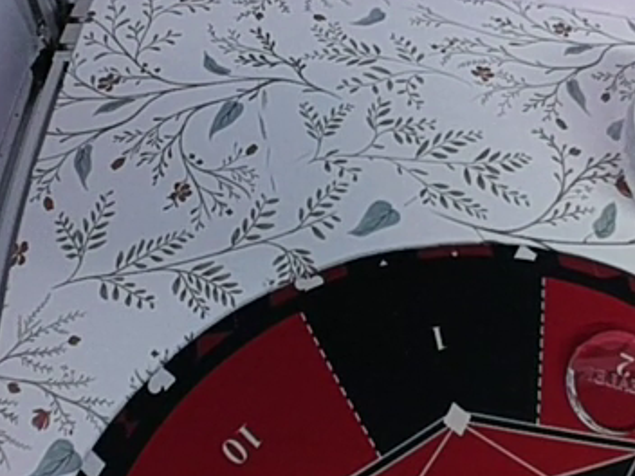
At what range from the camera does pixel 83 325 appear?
12.73 inches

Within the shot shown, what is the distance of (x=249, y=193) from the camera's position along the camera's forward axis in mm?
361

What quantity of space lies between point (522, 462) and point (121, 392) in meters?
0.213

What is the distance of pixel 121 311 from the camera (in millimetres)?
327

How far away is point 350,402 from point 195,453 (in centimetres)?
8.4

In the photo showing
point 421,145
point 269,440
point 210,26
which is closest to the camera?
point 269,440

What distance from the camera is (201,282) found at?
336mm

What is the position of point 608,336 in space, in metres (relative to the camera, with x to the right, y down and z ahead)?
(0.166, 0.057, 0.322)

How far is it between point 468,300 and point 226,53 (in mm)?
231

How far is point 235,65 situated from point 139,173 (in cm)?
10.1

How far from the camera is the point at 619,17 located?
44.9cm

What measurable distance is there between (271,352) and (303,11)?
25.0cm

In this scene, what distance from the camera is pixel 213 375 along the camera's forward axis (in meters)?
0.312

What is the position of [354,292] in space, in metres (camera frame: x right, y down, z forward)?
(0.020, 0.030, 0.334)

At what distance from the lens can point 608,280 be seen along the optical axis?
341 millimetres

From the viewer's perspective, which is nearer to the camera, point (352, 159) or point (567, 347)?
point (567, 347)

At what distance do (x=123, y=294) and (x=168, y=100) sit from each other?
13.5cm

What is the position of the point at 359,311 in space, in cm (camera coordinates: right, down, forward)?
(2.3, 3.9, 33.0)

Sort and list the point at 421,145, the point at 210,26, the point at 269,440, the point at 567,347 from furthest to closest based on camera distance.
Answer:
1. the point at 210,26
2. the point at 421,145
3. the point at 567,347
4. the point at 269,440

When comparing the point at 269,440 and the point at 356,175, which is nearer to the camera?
the point at 269,440

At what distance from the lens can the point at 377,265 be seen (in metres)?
0.341

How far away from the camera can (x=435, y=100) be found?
397mm
